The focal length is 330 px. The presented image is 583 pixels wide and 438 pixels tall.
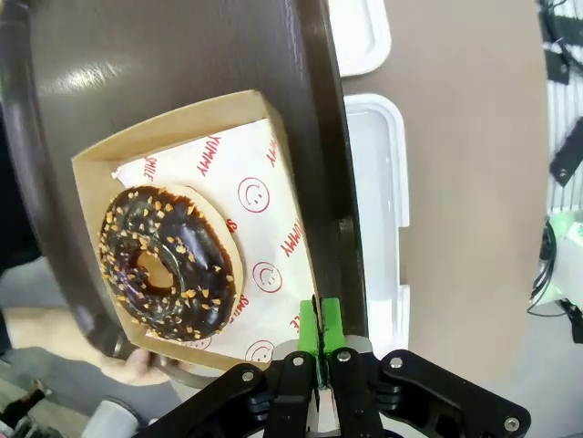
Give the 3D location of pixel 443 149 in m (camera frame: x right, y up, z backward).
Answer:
(0.222, 0.108, -0.420)

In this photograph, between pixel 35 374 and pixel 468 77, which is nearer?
pixel 468 77

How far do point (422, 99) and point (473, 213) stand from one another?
19.4cm

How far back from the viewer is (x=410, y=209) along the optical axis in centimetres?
45.4

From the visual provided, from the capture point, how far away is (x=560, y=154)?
0.510 metres

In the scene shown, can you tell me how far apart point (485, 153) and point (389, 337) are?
0.330 m

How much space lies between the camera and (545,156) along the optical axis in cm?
39.8

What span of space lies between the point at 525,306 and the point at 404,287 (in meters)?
0.271

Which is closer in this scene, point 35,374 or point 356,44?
point 356,44

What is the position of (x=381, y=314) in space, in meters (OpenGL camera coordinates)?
(0.152, -0.140, -0.497)

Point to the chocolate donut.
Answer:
(168, 265)

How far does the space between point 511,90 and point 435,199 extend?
207mm

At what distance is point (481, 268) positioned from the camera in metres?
0.486

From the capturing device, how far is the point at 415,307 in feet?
1.693

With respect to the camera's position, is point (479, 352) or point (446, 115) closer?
point (446, 115)

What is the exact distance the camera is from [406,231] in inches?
18.31

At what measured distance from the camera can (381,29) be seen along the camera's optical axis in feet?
1.130

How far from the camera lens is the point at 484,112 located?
1.300ft
